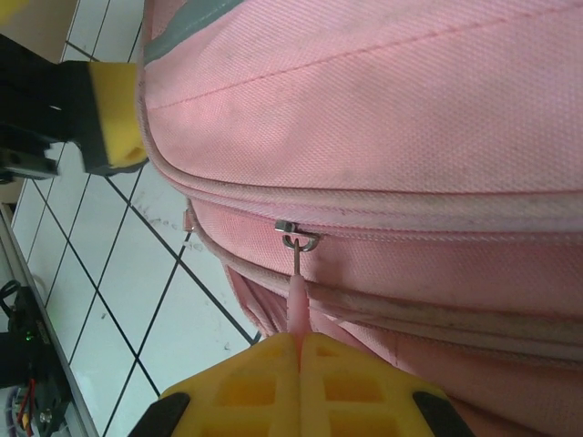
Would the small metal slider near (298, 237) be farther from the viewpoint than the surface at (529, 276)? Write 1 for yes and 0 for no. 1
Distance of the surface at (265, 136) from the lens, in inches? The surface at (265, 136) sits about 4.1 in away.
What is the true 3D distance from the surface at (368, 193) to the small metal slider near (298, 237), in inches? Approximately 1.2 in.
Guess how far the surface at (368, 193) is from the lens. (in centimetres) 8.5 cm or so.
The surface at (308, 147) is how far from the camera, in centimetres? I'd estimate 9.4 cm.
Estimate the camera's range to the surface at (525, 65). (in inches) 2.6 in, roughly.
